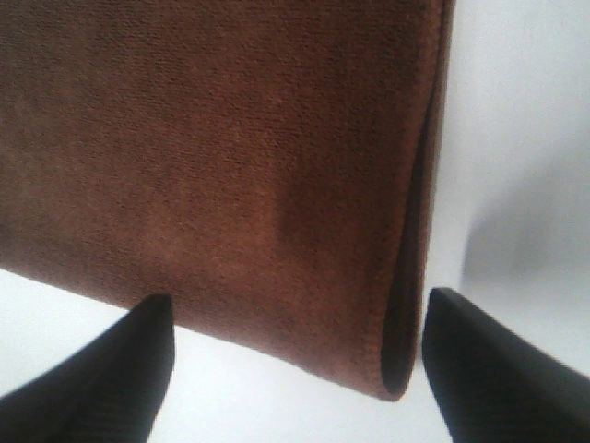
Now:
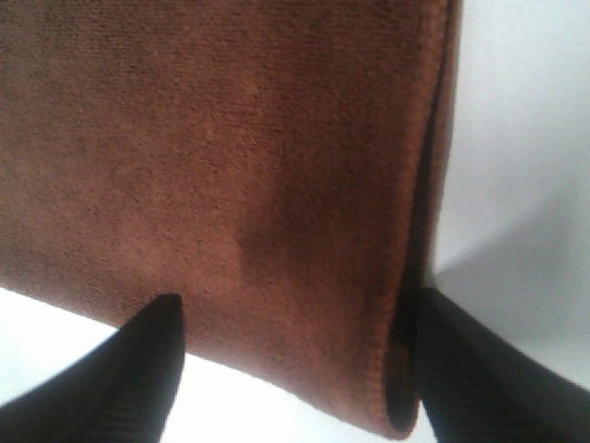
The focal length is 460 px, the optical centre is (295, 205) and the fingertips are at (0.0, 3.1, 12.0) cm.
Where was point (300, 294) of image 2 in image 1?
[307, 276]
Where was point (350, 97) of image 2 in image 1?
[359, 108]
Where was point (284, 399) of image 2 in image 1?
[289, 370]
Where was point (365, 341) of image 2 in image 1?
[364, 310]
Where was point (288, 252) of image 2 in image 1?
[298, 239]
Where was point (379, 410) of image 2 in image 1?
[374, 369]
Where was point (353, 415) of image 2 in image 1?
[351, 379]
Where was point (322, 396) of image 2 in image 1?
[323, 365]
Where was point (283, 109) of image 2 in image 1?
[302, 116]
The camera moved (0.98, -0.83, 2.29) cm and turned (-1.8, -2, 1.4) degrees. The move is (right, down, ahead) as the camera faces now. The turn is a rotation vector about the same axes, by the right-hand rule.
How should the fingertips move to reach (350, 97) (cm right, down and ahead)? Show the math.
Match in image 1: (359, 108)
Lens distortion: small
With the camera's turn undone = (359, 108) rotated by (1.8, 2, -1.4) degrees = (373, 90)
Shift in x = 373 - 350 = 23 px
Pixels from centre = 373 - 295 = 78 px
Depth = (focal length · move right - pixels from centre · move ahead) / shift = (460 · 0.98 - 78 · 2.29) / 23 = (450.8 - 178.62) / 23 = 272.18 / 23 = 11.8 cm
Right of the camera = (x - centre x) · depth / focal length = (350 - 295) · 11.8 / 460 = 1.4 cm
Down from the camera = (y - centre y) · depth / focal length = (97 - 205) · 11.8 / 460 = -2.8 cm
Offset = (right, down, depth) - fingertips = (1.4, -2.8, 11.8) - (0.0, 3.1, 12.0) = (1.4, -5.9, -0.2) cm
Between the fingers? no
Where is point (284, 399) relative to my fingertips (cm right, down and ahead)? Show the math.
Match in image 1: (289, 370)
Lens distortion: small
With the camera's turn undone = (289, 370) rotated by (1.8, 2, -1.4) degrees = (309, 354)
Shift in y = 354 - 399 = -45 px
Pixels from centre = 354 - 205 = 149 px
Depth = (focal length · move down - pixels from centre · move ahead) / shift = (460 · (-0.83) - 149 · 2.29) / (-45) = (-381.8 - 341.21) / (-45) = -723.01 / (-45) = 16.1 cm
Right of the camera = (x - centre x) · depth / focal length = (284 - 295) · 16.1 / 460 = -0.4 cm
Down from the camera = (y - centre y) · depth / focal length = (399 - 205) · 16.1 / 460 = 6.8 cm
Offset = (right, down, depth) - fingertips = (-0.4, 6.8, 16.1) - (0.0, 3.1, 12.0) = (-0.4, 3.7, 4.1) cm
Between the fingers? no
